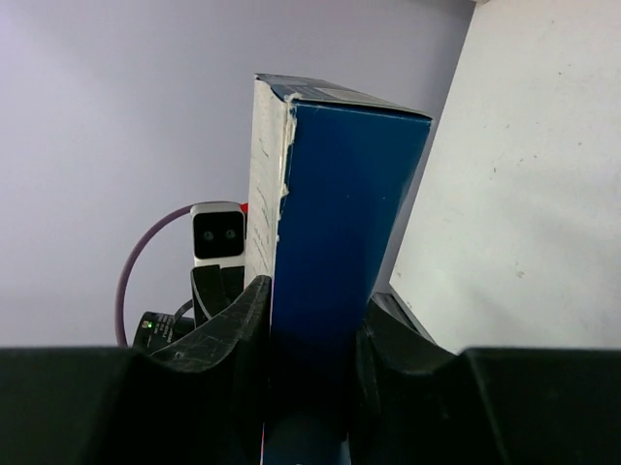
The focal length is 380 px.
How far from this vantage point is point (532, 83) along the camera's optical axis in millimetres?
411

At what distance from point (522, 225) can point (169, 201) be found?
509 mm

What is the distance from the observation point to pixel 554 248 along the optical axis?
1.114ft

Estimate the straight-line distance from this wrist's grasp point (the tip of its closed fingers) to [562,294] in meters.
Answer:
0.28

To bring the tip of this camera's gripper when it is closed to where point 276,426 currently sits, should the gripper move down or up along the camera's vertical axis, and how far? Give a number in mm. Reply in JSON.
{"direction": "down", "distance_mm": 36}

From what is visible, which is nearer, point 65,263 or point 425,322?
point 425,322

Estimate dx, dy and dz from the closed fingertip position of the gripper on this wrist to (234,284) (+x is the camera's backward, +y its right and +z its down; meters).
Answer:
(-0.143, -0.054, 0.022)

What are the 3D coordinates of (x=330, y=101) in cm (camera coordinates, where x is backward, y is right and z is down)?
(-6.9, 0.4, -2.4)

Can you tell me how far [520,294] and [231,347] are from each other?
1.208 feet

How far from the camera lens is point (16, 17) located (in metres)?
0.52

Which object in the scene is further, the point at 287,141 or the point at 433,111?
the point at 433,111

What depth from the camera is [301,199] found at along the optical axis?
76 millimetres

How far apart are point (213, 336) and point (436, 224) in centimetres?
51.6

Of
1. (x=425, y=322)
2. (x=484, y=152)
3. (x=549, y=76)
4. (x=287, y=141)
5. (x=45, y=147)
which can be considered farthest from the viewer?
(x=45, y=147)

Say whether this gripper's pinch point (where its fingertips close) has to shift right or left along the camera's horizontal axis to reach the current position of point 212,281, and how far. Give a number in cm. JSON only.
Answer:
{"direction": "left", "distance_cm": 6.7}

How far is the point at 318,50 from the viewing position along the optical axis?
1.941 ft

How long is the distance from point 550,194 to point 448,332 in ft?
0.68

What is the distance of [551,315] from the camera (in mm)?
329

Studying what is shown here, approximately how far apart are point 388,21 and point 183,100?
1.120ft

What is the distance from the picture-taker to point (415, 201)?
0.64 metres

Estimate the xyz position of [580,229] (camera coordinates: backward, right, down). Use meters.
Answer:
(-0.317, 0.228, -0.002)

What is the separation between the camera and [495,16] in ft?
1.66

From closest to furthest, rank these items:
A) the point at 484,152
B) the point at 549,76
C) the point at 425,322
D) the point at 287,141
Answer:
the point at 287,141 → the point at 549,76 → the point at 484,152 → the point at 425,322

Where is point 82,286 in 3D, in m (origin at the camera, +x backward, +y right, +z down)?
(-0.651, -0.388, 0.095)

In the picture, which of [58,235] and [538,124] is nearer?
[538,124]

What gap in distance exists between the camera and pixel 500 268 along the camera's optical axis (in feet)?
1.33

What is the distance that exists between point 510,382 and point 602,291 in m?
0.33
